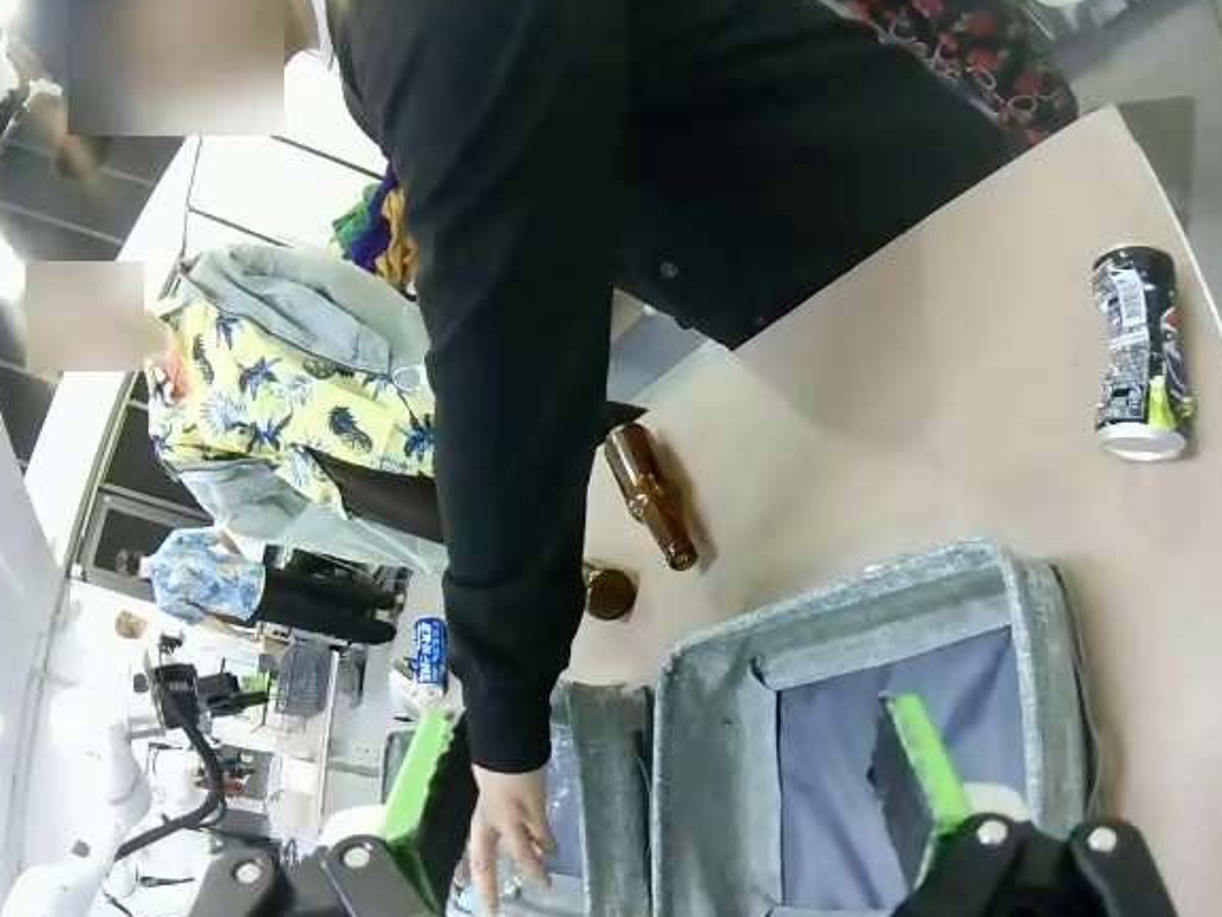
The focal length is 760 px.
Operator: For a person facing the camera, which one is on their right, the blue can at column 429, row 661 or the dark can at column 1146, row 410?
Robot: the blue can
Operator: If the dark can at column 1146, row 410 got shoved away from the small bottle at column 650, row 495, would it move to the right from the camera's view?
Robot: yes
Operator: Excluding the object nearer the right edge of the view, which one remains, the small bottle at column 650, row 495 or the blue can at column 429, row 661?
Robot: the blue can
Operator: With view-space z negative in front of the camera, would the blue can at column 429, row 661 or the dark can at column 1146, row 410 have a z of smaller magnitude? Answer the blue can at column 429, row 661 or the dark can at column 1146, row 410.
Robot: the dark can
